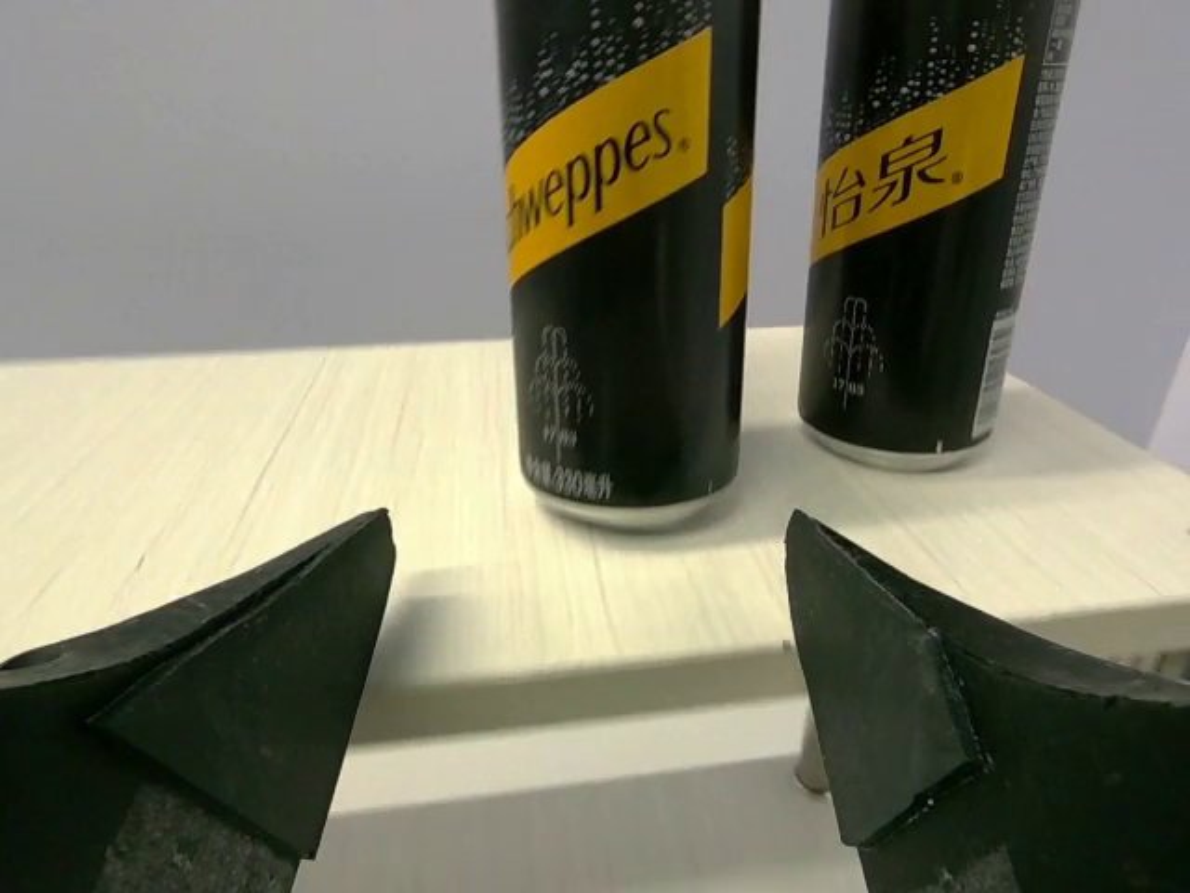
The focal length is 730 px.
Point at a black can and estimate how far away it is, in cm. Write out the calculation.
Location: (943, 88)
Endpoints: (814, 219), (1031, 238)
Size in the image = sqrt((1031 - 814)^2 + (238 - 219)^2) = 218 px
True size: about 5.3 cm
Depth = focal length * true size / size in the image = 730 * 5.3 / 218 = 17.7 cm
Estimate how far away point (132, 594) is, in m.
0.159
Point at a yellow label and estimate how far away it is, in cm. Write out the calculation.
Location: (625, 147)
Endpoints: (580, 101), (641, 209)
Size in the image = sqrt((641 - 580)^2 + (209 - 101)^2) = 124 px
True size: about 2.3 cm
Depth = focal length * true size / size in the image = 730 * 2.3 / 124 = 13.5 cm
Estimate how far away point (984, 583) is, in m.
0.164
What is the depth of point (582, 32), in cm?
13.4
